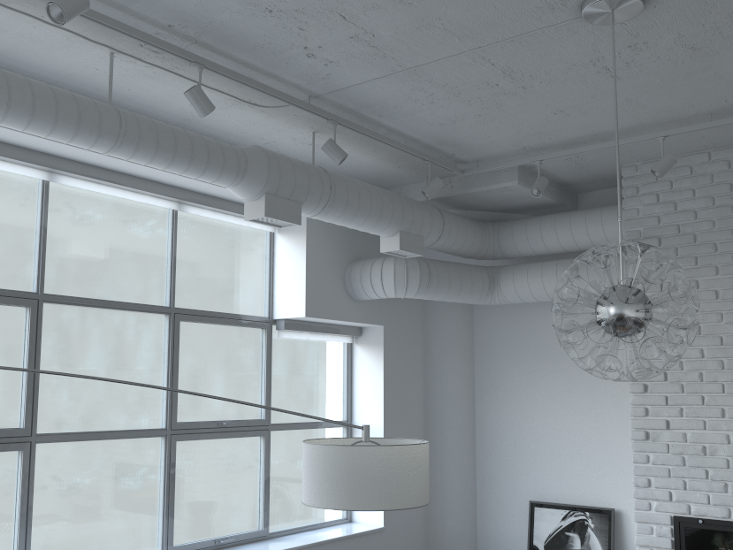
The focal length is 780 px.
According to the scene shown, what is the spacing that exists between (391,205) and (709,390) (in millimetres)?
2361

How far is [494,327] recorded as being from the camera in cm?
666

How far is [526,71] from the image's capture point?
3946 millimetres

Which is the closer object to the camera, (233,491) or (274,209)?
(274,209)

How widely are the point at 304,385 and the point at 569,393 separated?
73.5 feet

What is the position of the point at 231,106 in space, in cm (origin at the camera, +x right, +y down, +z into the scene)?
(-76, -95, 443)

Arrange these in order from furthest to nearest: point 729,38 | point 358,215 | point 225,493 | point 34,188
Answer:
point 225,493 > point 34,188 > point 358,215 > point 729,38

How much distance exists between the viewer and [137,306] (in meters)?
4.82

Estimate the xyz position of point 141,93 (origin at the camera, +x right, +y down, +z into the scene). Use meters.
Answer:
(-1.21, -0.98, 4.24)

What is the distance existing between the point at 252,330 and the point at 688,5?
24190mm

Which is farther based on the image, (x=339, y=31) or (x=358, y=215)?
(x=358, y=215)

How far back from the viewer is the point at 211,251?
1037 inches

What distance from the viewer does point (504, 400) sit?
6.52 meters

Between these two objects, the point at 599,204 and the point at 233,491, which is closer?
the point at 599,204

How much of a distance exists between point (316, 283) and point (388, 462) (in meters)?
3.29

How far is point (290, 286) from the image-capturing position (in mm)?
5672

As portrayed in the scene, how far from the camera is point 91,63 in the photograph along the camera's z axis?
385 centimetres

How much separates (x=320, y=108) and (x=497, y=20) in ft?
4.39

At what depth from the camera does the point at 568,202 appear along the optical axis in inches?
244

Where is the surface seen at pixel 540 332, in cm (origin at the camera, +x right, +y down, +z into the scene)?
(142, 47, 640)

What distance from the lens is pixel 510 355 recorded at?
6540mm

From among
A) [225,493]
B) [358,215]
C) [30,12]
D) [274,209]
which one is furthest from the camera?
[225,493]

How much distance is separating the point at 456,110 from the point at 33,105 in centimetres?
227
